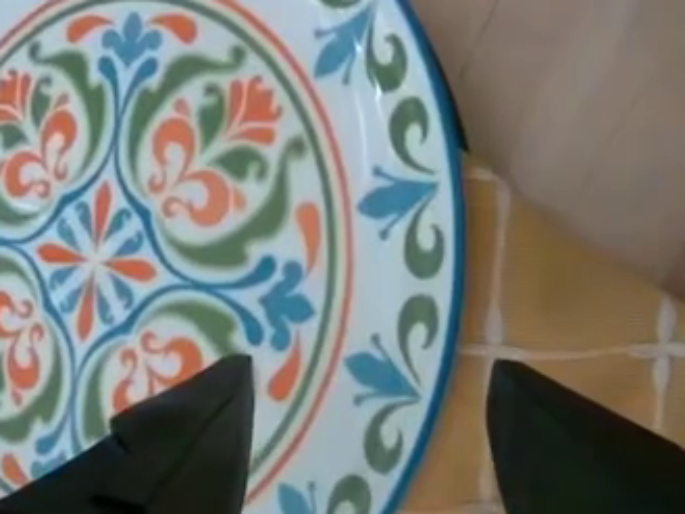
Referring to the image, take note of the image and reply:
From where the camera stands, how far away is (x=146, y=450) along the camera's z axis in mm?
70

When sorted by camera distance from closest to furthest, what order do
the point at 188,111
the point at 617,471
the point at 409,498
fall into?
the point at 617,471
the point at 409,498
the point at 188,111

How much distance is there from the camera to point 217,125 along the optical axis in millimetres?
170

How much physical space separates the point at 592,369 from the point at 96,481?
0.106 meters

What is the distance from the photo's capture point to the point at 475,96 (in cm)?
16.2

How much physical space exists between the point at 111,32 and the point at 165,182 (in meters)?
0.048

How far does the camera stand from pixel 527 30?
0.158 metres

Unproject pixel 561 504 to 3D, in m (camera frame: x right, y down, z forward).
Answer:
(0.026, 0.029, 0.081)

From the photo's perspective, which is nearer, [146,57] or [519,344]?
[519,344]

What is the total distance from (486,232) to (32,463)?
14.2 centimetres

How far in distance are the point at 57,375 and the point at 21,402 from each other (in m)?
0.016

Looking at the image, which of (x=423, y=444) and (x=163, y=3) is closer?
(x=423, y=444)

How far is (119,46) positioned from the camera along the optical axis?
185 millimetres

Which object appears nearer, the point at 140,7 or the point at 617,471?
the point at 617,471

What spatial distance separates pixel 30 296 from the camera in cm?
19.4

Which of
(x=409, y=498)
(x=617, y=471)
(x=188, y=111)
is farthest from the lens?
(x=188, y=111)

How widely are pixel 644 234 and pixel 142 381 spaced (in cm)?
12.5

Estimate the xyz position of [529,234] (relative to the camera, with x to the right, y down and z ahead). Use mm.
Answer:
(40, -5, 147)

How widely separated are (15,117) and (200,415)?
0.156 m

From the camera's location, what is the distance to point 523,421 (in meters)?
0.091

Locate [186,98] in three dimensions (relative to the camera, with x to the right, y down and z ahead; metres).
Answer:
(-0.041, -0.041, 0.175)

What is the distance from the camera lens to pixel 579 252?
146 mm

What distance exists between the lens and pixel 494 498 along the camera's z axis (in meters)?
0.132
